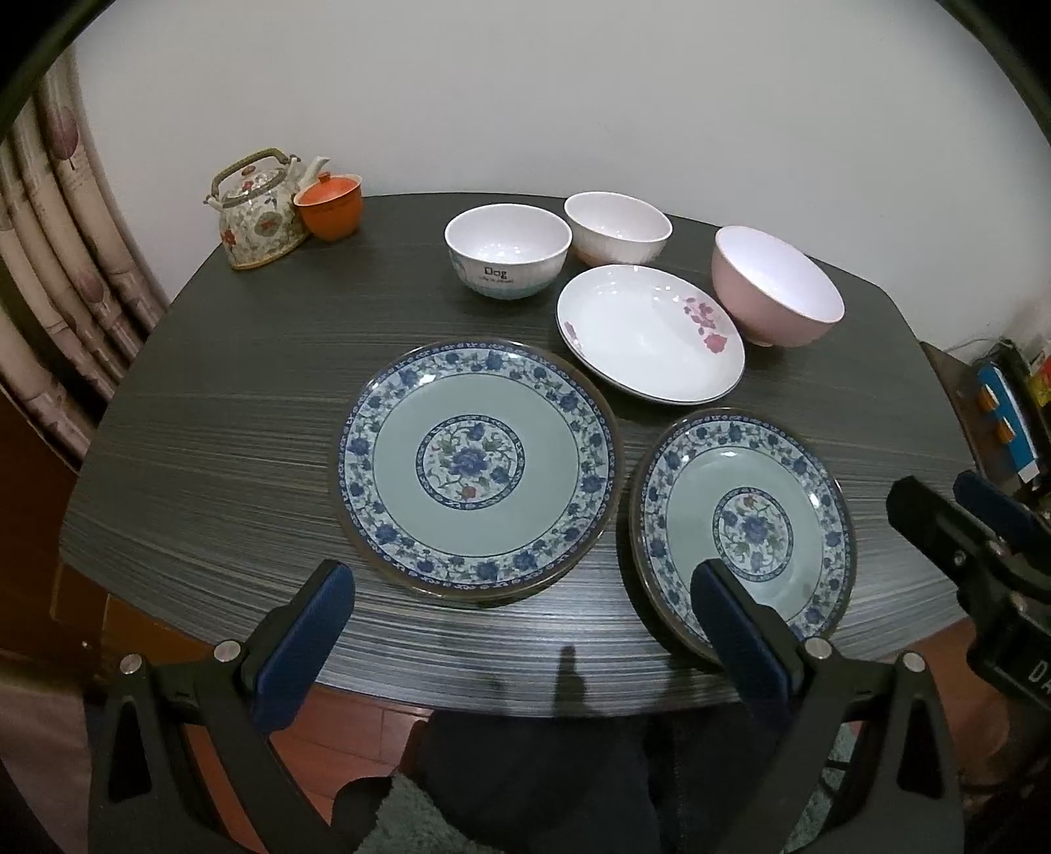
Input: The location of the orange cup @ 330,205: how do I move the pink bowl @ 749,262 there, using the camera's left/right, up/down and forward/back? I need it in centimetres.
Output: left: 47.4 cm, then up: 7.6 cm, then forward: 0.3 cm
Input: right or left: where does the patterned teapot have to go to get to the blue-and-white floral plate @ 479,475?
Output: right
Input: Is the gripper opening of 30 cm too narrow to fit around the blue-and-white floral plate @ 479,475? Return a boolean.
Output: false
Input: vertically in the picture, does the blue-and-white floral plate @ 479,475 go down or up to reach the pink bowl @ 749,262?
Output: up
Input: To reach the patterned teapot in this image, which way should the blue-and-white floral plate @ 479,475 go vertically?
Output: up
